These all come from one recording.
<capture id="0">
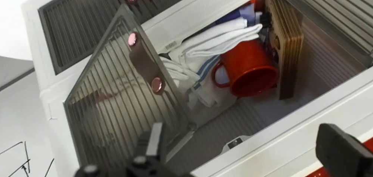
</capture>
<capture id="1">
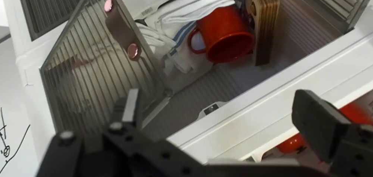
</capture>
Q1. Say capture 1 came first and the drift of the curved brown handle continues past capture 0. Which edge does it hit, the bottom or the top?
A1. the bottom

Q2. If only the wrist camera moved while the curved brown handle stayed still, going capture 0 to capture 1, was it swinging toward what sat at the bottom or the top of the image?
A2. the bottom

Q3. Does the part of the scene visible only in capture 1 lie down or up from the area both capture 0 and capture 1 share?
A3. down

